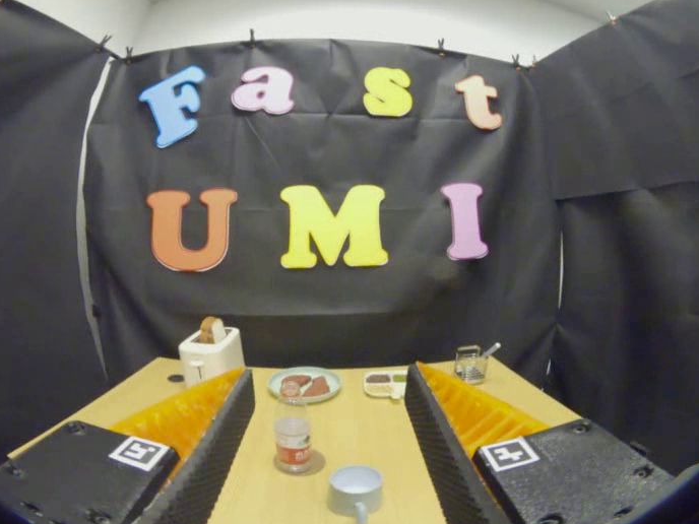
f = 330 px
Locate any cup and estimate the distance from the camera (cm). Don't guess: give "None" if it isn't shown.
(355,489), 35.5 cm

closer to camera: the spot at (441,67) or the small white tray at (385,385)? Don't guess: give "None" if it isn't shown.
small white tray at (385,385)

Can you see the white toaster?
yes

How far does the spot at (483,170) lie from the point of view of this shot (cm)? Digits only.
115.1

Going by depth from the camera, is the spot at (290,438) the nearer one relative to the spot at (435,157)?
yes

